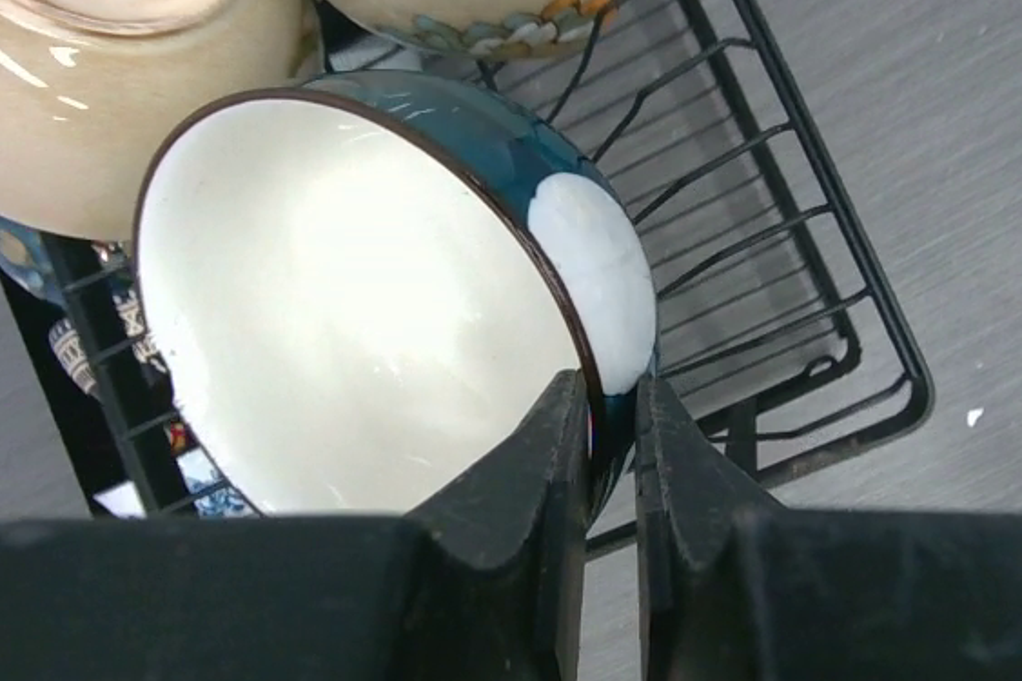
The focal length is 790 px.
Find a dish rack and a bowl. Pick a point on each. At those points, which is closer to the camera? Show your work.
Dish rack: at (676, 98), depth ≈ 43.8 cm
Bowl: at (393, 264), depth ≈ 17.8 cm
Compare the depths: 17.8 < 43.8
Closer: bowl
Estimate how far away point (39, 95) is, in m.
0.178
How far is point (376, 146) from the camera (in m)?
0.158
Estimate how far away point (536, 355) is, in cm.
17.4
